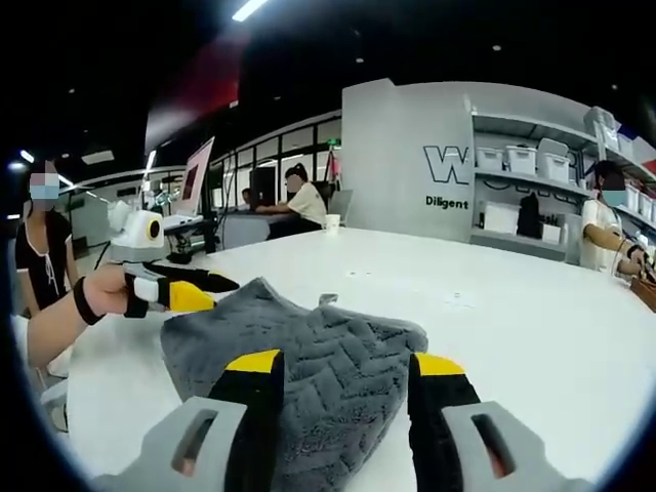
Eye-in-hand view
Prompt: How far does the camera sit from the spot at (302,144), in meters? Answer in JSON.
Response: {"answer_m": 3.708}

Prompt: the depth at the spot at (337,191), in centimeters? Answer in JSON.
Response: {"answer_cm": 237.0}

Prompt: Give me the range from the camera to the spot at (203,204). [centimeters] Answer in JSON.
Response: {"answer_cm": 65.5}

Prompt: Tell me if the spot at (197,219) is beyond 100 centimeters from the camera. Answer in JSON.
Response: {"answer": false}

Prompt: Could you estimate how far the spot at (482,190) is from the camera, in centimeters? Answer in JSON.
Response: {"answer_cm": 194.6}

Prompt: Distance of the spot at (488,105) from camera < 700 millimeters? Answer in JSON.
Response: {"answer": false}

